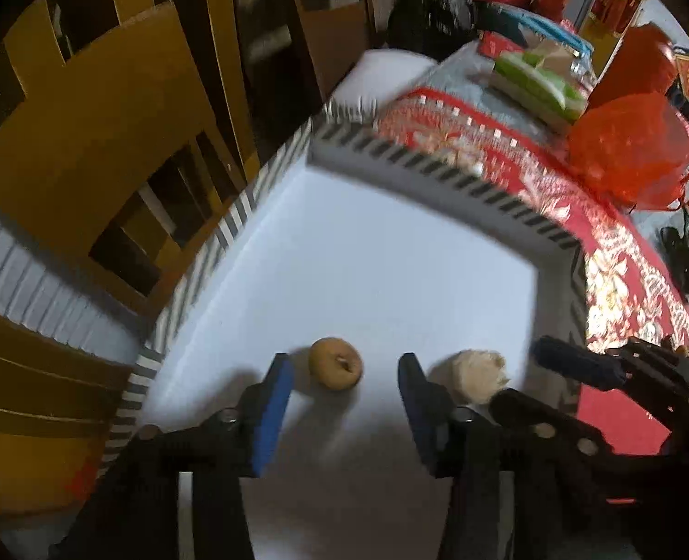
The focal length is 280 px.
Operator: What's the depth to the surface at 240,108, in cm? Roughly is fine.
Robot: 56 cm.
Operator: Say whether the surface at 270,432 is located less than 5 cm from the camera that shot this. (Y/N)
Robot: N.
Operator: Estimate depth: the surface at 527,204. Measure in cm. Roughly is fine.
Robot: 16 cm.
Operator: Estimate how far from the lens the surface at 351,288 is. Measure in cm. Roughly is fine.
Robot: 17 cm.
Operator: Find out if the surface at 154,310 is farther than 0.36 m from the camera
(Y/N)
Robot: Y.
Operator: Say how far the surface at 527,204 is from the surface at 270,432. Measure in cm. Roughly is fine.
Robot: 20 cm.
